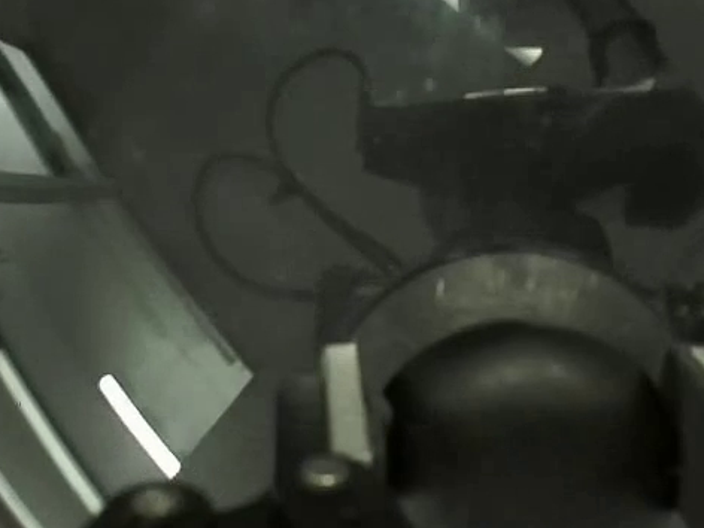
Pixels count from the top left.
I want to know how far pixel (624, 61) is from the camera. 208 mm
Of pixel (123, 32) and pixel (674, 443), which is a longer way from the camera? Pixel (123, 32)
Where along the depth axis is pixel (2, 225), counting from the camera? 226 mm
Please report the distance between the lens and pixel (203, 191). 223 mm
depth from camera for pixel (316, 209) 220 mm
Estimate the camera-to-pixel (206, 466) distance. 226 mm
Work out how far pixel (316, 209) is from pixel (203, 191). 24 mm
